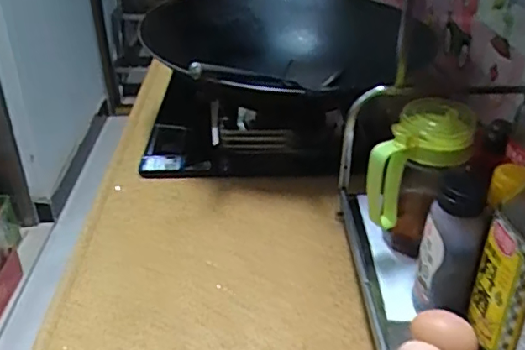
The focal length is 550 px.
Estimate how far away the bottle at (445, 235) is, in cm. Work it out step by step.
Endpoints: (470, 170), (436, 308)
Physical size ≈ 12.3 cm
Size in the image = √((470 − 436)² + (308 − 170)²) = 142 px
Distance from the camera = focal length × physical size ÷ size in the image = 550 × 12.3 ÷ 142 = 47.6 cm
